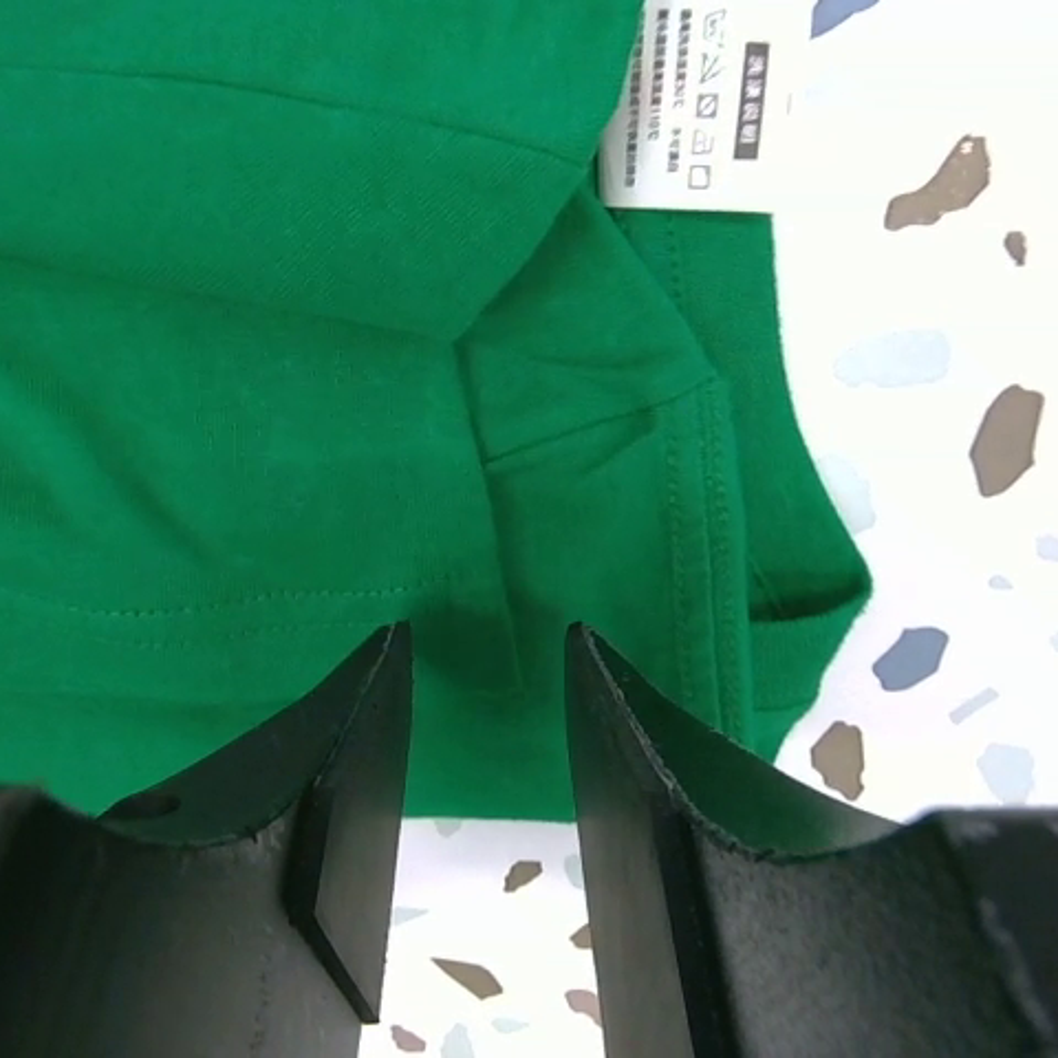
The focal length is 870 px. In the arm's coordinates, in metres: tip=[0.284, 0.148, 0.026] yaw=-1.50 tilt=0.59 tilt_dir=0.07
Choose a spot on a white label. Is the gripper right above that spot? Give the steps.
White label: at (686, 144)
Going straight down, the gripper lands at: (486, 628)
Error right in the image ≈ 0.033 m
Error up in the image ≈ 0.082 m
Image right, in the arm's axes = (cos(yaw), sin(yaw)) = (cos(-1.50), sin(-1.50)) = (0.071, -0.997)
Image up, in the arm's axes = (-sin(yaw), cos(yaw)) = (0.997, 0.071)
Move = error right × image right + error up × image up = 0.033 × (0.071, -0.997) + 0.082 × (0.997, 0.071) = (0.084, -0.027) m
Goal = tip + move = (0.284, 0.148) + (0.084, -0.027) = (0.368, 0.121) m
Distance to move = √(0.084² + (-0.027)²) = 0.088 m
Lined up (within 0.02 m)? 0.088 ≥ 0.02, so no
